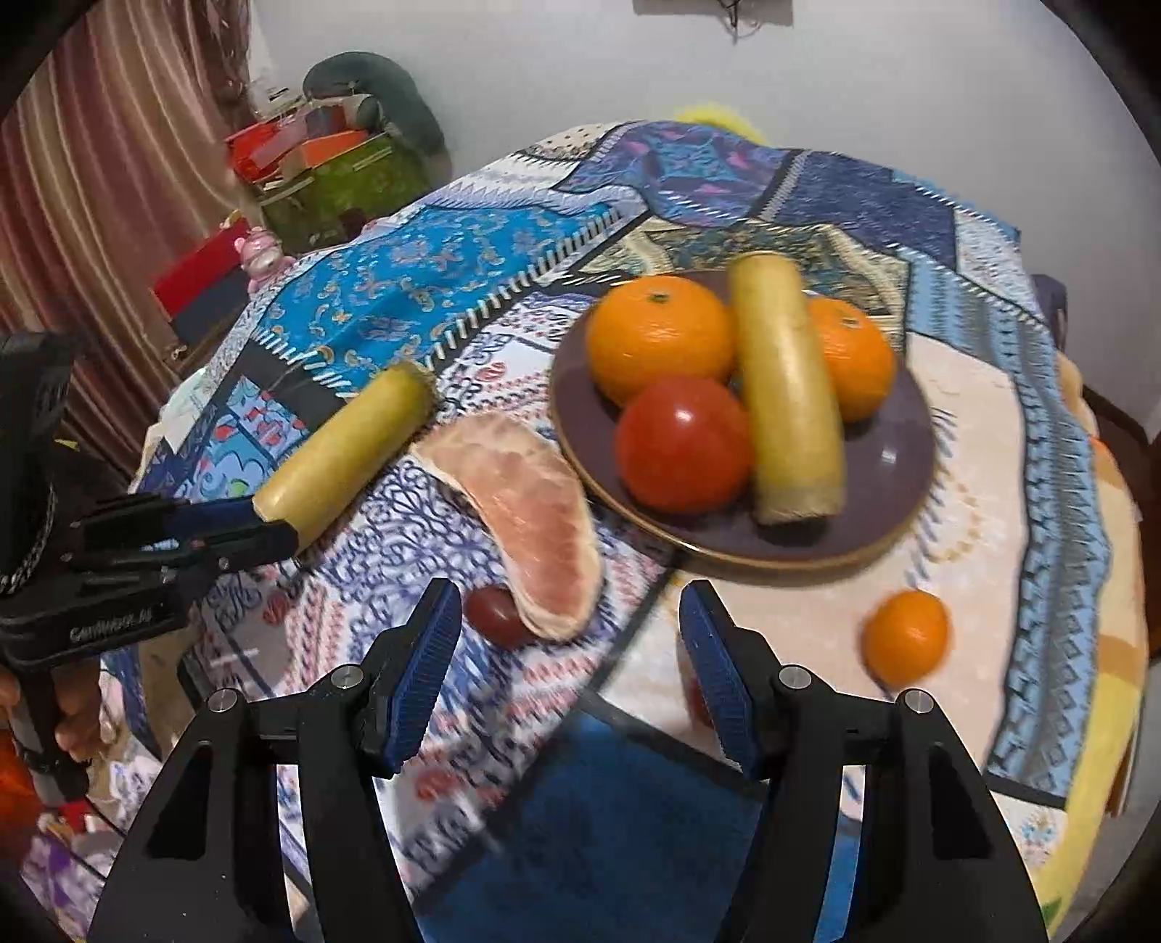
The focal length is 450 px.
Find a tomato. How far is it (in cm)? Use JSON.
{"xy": [682, 442], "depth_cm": 14.0}
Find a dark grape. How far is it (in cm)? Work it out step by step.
Pixel: (498, 617)
Edge pixels: (476, 588), (516, 649)
Size in pixels = sqrt((516 - 476)^2 + (649 - 588)^2) = 73 px
Actual size ≈ 2.6 cm
Distance from the camera = focal length * actual size / size in pixels = 450 * 2.6 / 73 = 16.0 cm
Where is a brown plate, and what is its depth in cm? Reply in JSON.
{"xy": [892, 494], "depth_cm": 15.2}
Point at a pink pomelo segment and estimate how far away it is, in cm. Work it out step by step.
Pixel: (540, 523)
Edge pixels: (493, 540), (580, 482)
Size in pixels = sqrt((580 - 493)^2 + (540 - 482)^2) = 105 px
Actual size ≈ 3.9 cm
Distance from the camera = focal length * actual size / size in pixels = 450 * 3.9 / 105 = 16.7 cm
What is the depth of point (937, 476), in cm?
16.7
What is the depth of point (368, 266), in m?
0.301
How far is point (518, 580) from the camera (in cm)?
14.5
